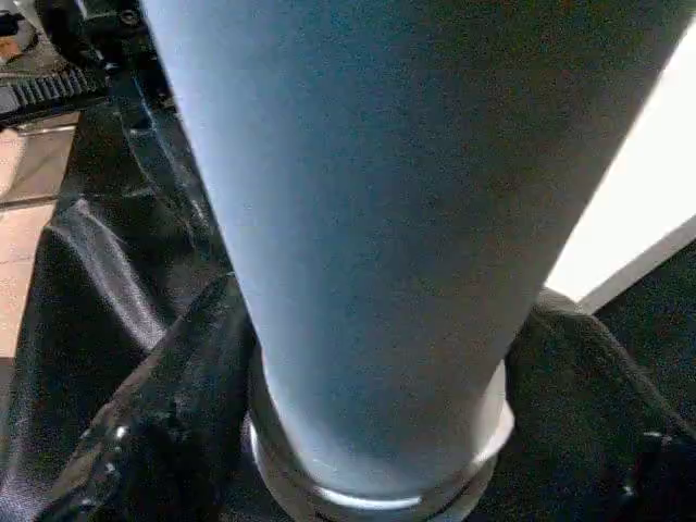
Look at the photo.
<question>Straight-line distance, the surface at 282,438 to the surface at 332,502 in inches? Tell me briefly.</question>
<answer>Close to 0.7 inches.</answer>
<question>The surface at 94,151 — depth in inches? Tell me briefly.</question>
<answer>9.2 inches or so.</answer>
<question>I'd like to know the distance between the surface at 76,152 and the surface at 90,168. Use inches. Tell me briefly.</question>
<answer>Roughly 0.7 inches.</answer>
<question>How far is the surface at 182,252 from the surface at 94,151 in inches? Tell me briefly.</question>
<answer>Somewhere around 4.0 inches.</answer>
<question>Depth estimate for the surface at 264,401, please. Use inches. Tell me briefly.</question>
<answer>Somewhere near 3.4 inches.</answer>
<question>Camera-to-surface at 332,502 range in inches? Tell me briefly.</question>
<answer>Estimated at 3.6 inches.</answer>
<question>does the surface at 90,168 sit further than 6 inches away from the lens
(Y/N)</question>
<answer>Y</answer>
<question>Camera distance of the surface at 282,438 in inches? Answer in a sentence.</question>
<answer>The camera is 3.4 inches from the surface at 282,438.</answer>
